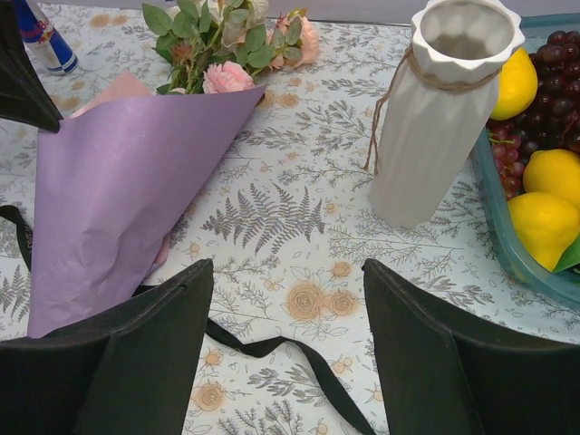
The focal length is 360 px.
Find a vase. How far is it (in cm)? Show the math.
Pixel: (464, 40)
Edges: (390, 89), (481, 130)
Apparent span = √((481 - 390)² + (130 - 89)²) = 100 px
Actual span ≈ 7.7 cm
Distance = focal length · actual span / apparent span = 360 · 7.7 / 100 = 27.7 cm
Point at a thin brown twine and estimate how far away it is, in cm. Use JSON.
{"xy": [454, 88], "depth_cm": 23.8}
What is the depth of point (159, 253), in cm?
44.3
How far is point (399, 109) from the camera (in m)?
0.278
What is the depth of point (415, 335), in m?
0.087
